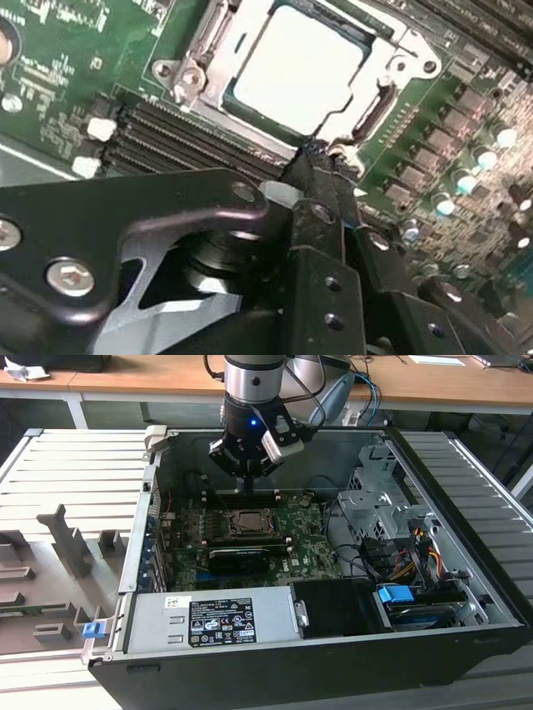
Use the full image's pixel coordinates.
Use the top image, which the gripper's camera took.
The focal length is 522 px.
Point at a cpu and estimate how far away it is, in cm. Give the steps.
Pixel: (295, 64)
Edge pixels: (275, 121), (326, 26)
Apparent span = √((326 - 275)² + (121 - 26)²) = 108 px
Actual span ≈ 4.3 cm
Distance = focal length · actual span / apparent span = 522 · 4.3 / 108 = 20.8 cm
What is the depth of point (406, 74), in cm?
20.9
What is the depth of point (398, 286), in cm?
10.7
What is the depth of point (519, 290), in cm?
26.8
